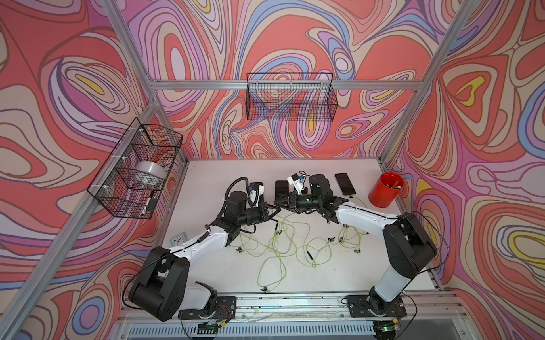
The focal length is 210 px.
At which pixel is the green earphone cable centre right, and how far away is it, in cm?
(306, 245), 89.9 cm
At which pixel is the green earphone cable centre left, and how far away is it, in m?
(269, 289), 0.795 m
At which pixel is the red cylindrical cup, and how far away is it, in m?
(389, 185), 1.013 m
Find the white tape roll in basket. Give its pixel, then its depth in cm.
(152, 168), 75.3 cm
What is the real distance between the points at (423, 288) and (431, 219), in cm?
28.0
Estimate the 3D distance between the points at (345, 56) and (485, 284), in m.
0.943
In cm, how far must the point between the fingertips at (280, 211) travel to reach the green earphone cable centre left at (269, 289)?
29.9
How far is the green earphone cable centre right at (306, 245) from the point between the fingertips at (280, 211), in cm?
21.2
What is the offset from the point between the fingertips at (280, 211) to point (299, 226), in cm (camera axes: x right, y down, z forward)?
8.9, 9.0, 14.2
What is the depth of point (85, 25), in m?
0.621
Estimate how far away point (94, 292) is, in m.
0.636
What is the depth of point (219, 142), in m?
1.178
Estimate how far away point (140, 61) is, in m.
0.822
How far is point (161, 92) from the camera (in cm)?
94.2
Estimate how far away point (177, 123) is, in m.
1.069
